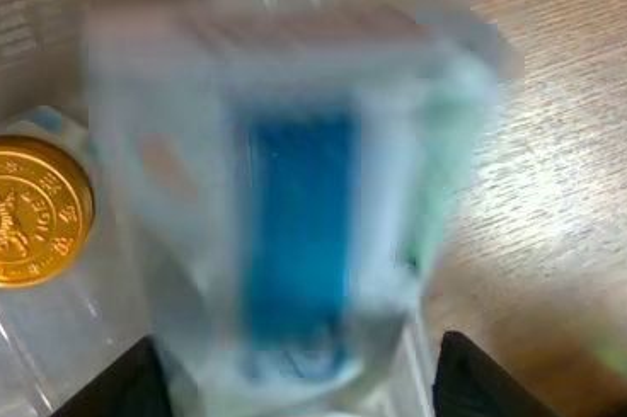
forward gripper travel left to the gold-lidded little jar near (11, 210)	5cm
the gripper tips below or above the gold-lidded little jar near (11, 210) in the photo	below
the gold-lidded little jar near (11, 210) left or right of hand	left
